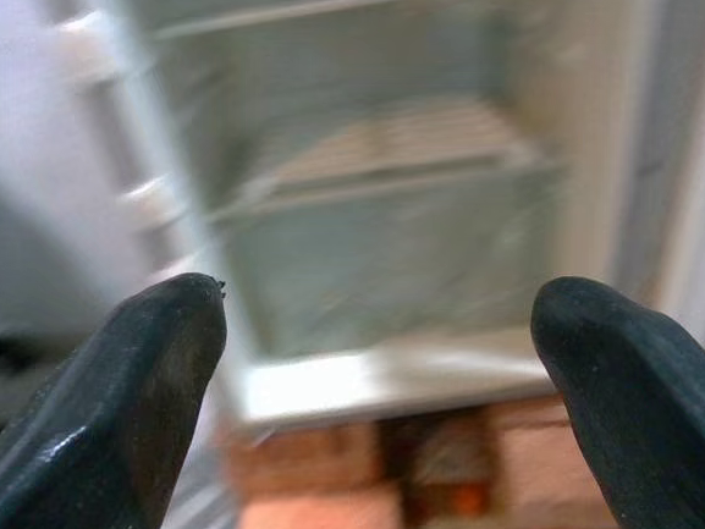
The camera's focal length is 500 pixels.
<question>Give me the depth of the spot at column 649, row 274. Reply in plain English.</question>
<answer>That's 0.423m.</answer>
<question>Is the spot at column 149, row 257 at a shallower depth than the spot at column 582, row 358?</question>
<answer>No</answer>
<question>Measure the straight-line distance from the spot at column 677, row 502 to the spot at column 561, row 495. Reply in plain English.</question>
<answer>approx 0.513m</answer>
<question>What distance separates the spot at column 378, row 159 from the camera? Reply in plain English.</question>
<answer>Depth: 0.515m.</answer>
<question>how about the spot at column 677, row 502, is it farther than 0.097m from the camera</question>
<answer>No</answer>
